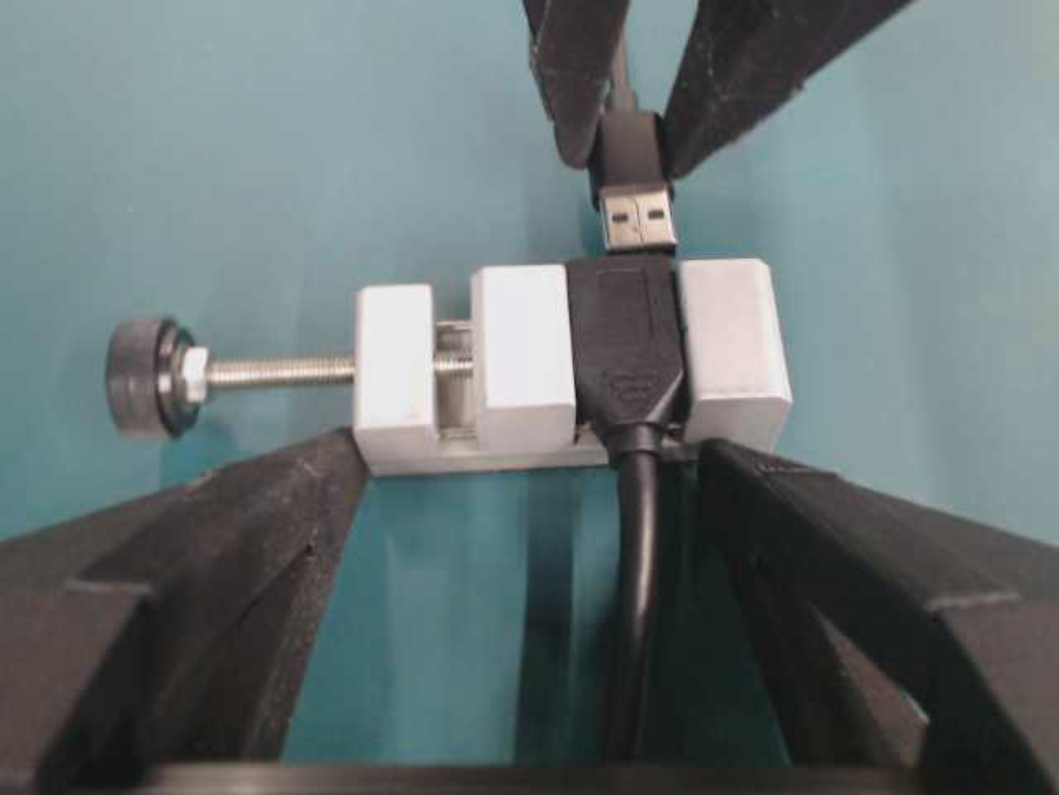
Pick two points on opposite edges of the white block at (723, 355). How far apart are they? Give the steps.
Actual size ≈ 1.5 cm
Endpoints: (687, 357), (783, 353)
Apparent size = sqrt((783 - 687)^2 + (357 - 353)^2) = 96 px
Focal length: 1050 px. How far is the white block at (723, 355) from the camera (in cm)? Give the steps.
Depth = focal length * actual size / apparent size = 1050 * 1.5 / 96 = 16.4 cm
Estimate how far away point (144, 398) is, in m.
0.16
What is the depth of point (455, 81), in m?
0.22
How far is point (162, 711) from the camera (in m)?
0.09
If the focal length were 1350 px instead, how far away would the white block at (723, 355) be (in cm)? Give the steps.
Depth = focal length * actual size / apparent size = 1350 * 1.5 / 96 = 21.1 cm
